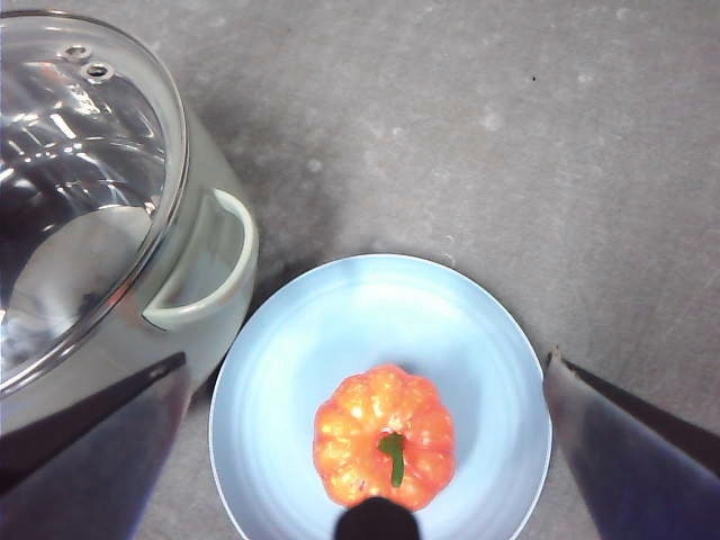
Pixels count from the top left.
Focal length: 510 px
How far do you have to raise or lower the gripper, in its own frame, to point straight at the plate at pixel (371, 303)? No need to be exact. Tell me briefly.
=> Move 0.08 m down.
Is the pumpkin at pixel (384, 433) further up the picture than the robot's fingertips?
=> No.
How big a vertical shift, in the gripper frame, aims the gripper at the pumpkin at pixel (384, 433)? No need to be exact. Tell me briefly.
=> I'd say 0.10 m down.
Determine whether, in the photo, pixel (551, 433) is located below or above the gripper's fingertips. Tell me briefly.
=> Pixel (551, 433) appears below the gripper's fingertips in the photo.
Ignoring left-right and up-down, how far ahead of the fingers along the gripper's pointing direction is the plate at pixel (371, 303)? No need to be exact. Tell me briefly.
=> 0.20 m ahead.
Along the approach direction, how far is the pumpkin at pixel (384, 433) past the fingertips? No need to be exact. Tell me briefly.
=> 0.10 m or so.
